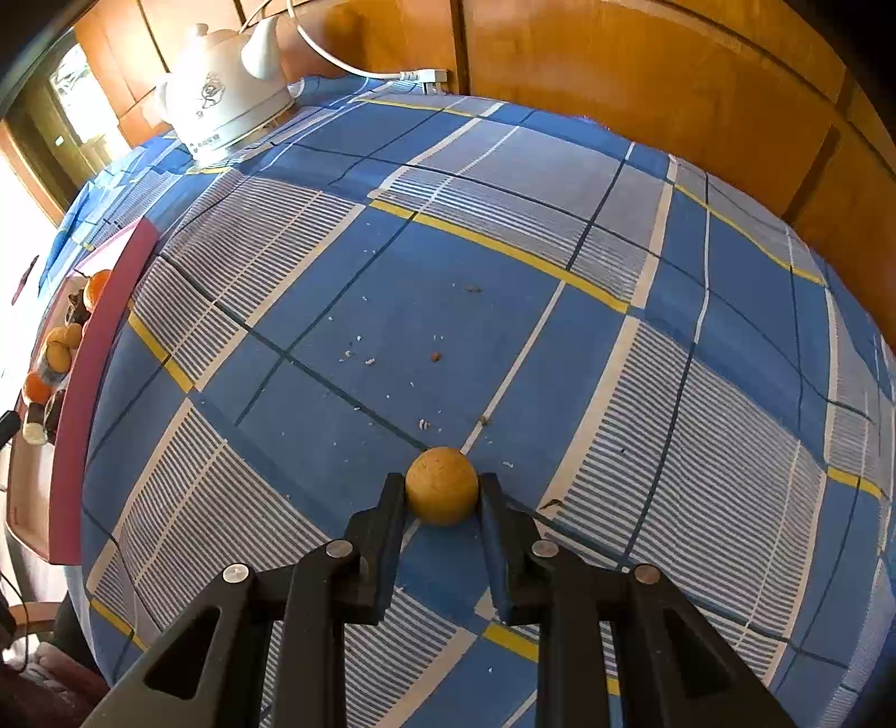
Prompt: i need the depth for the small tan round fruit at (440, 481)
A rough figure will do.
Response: ~0.11 metres.

